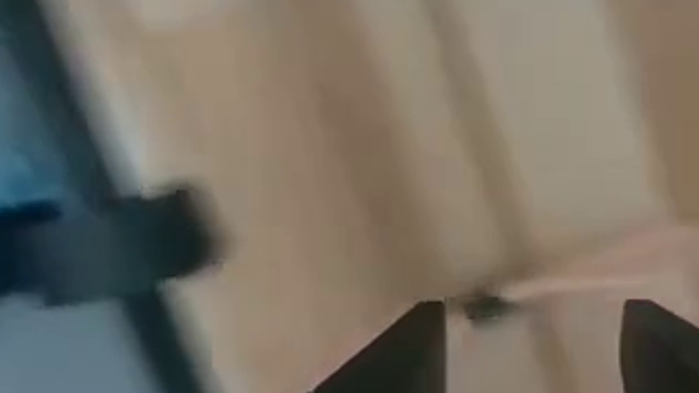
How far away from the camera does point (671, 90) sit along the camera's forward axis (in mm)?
168

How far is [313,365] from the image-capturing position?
0.219 meters

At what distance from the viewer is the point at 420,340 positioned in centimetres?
8.9

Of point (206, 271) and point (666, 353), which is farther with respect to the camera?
point (206, 271)

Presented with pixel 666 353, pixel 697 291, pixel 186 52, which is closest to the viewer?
pixel 666 353

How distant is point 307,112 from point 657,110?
0.091 m

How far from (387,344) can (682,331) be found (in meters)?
0.037

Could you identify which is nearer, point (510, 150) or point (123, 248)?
point (510, 150)

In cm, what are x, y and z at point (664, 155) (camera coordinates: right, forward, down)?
(7.8, 17.2, -1.0)

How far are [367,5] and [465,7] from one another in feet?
0.084

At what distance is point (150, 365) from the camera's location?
23.6 centimetres

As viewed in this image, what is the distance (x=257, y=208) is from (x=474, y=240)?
6.2 centimetres

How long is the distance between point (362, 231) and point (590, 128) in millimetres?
68

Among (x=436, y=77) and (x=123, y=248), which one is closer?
(x=436, y=77)

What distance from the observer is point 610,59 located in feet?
0.561

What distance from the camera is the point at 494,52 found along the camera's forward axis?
0.590ft

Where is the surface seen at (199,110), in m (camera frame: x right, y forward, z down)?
(-0.040, 0.210, -0.024)

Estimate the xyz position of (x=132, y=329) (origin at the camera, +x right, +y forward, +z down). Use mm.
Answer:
(-64, 233, 40)

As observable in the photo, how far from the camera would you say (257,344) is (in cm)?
22.3

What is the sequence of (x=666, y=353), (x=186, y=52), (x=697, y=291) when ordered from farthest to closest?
(x=186, y=52) > (x=697, y=291) > (x=666, y=353)

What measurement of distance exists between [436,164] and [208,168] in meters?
0.066

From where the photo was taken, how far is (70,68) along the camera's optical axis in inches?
8.68

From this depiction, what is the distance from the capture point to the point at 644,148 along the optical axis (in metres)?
0.173
